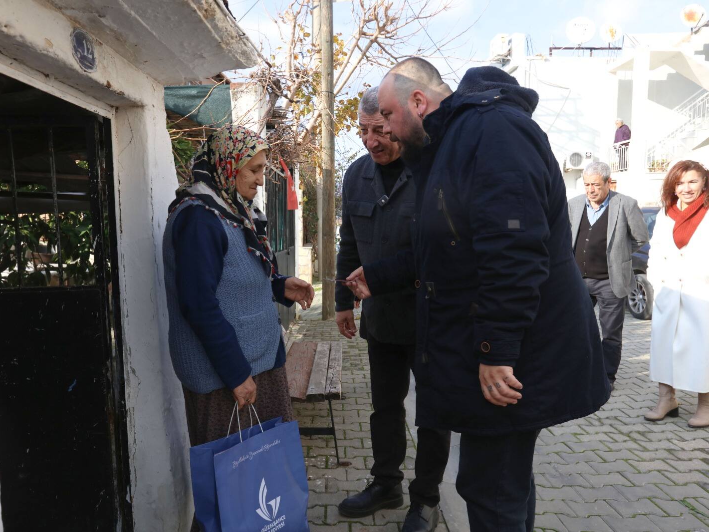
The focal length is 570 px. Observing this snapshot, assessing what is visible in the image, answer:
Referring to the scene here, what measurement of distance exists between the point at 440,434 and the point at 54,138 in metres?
2.23

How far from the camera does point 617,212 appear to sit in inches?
192

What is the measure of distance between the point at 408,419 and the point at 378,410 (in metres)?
1.62

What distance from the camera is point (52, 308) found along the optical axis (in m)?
2.29

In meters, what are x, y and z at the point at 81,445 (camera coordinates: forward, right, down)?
(2.35, -1.14, 0.75)

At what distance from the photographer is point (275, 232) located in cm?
854

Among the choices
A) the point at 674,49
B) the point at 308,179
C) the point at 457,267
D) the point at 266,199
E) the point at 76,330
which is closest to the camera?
the point at 457,267

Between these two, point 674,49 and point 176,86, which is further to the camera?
point 674,49

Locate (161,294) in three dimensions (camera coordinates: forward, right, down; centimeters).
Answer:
(267, -92, 13)

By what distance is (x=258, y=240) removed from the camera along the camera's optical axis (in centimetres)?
251

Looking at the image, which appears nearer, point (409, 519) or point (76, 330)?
point (76, 330)

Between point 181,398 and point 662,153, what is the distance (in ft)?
70.1

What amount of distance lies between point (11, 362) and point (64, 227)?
2.17 ft

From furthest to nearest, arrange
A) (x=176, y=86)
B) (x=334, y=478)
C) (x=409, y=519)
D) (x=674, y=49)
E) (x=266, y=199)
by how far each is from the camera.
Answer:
(x=674, y=49)
(x=266, y=199)
(x=176, y=86)
(x=334, y=478)
(x=409, y=519)

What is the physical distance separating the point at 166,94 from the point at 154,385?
257 cm

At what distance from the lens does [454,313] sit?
75.7 inches

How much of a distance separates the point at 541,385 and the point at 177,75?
2110mm

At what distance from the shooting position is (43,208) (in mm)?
2588

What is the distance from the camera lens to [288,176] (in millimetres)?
7739

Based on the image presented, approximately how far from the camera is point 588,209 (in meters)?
5.14

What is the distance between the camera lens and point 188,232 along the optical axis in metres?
2.16

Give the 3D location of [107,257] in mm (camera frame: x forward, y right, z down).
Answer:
(2392, -1051, -35)

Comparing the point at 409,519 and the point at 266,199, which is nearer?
the point at 409,519
